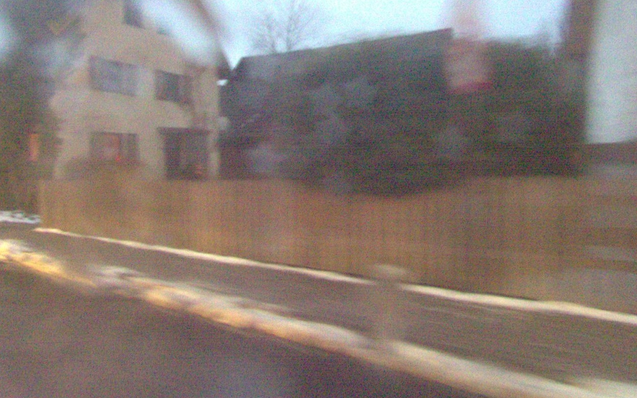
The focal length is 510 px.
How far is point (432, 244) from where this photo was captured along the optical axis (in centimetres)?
576

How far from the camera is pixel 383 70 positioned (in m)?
5.92

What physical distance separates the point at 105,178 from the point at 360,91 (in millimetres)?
8020

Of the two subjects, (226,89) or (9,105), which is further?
(226,89)

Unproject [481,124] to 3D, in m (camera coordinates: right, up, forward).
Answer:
(1.78, 0.79, 5.58)

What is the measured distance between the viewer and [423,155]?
222 inches

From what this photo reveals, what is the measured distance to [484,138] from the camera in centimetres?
568

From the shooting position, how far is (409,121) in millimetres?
5720

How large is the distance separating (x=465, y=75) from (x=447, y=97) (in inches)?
12.3

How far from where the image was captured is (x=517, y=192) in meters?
5.47

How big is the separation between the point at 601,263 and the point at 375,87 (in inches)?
115

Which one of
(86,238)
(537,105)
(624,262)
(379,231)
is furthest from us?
(86,238)

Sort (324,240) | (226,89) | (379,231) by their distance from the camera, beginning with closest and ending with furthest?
(379,231), (324,240), (226,89)

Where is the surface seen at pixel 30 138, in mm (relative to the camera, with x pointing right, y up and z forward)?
(-10215, 2075, 17530)

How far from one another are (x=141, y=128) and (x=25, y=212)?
5024 millimetres

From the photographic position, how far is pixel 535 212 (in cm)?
510

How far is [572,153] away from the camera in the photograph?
5842 millimetres

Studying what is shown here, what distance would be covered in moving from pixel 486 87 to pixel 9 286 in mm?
17507

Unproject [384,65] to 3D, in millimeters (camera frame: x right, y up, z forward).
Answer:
(775, 1540, 5940)

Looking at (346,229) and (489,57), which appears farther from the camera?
(346,229)

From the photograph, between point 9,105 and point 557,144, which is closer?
point 557,144

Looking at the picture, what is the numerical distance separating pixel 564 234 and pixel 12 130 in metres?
17.6

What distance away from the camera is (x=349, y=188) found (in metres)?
6.23
